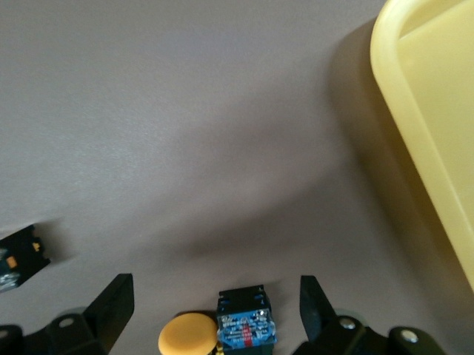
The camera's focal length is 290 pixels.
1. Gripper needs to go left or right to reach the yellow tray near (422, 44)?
Looks like right.
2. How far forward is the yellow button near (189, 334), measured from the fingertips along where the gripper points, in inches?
Close to 0.6in.
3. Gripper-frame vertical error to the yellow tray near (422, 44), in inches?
Move the gripper 5.6in up.
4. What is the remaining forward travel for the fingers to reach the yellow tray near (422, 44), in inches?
Around 1.2in to go.
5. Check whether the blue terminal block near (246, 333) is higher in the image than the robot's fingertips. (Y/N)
N.
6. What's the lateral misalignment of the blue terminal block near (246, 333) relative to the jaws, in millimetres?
16mm to the right.
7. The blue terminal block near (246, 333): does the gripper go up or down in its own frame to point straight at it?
You'd move down.
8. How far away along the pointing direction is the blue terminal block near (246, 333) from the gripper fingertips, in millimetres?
Close to 11mm.
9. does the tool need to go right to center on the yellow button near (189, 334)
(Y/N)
N.
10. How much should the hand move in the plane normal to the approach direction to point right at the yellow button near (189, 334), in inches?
Go 0.8in to the left and 1.7in down.
